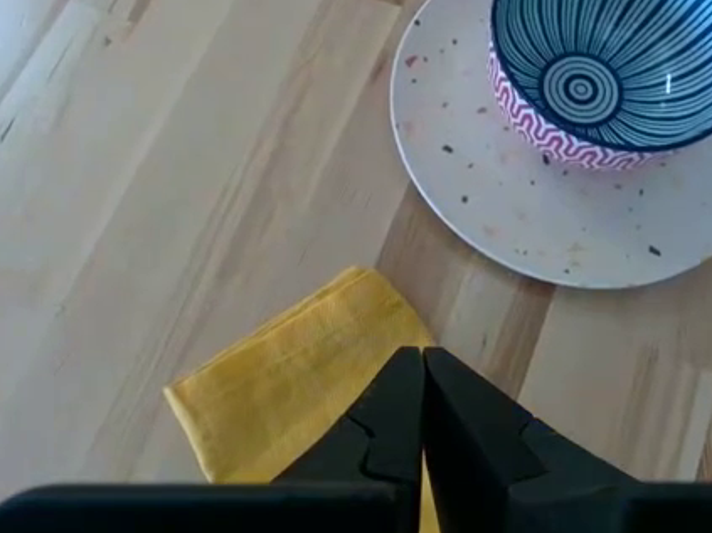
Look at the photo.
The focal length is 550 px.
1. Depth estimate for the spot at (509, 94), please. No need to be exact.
around 0.24 m
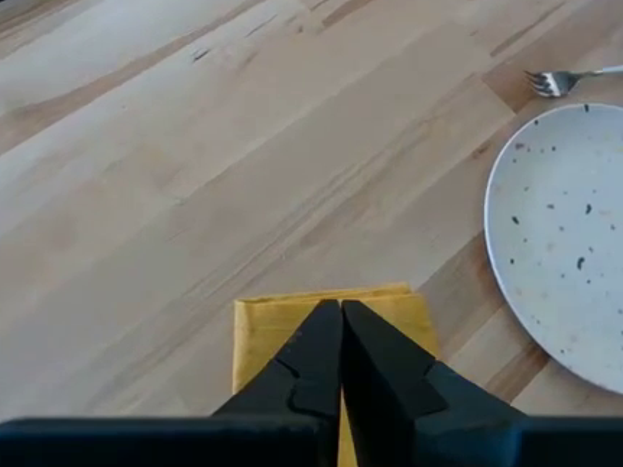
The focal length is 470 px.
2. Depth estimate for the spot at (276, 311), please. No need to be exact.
around 0.26 m
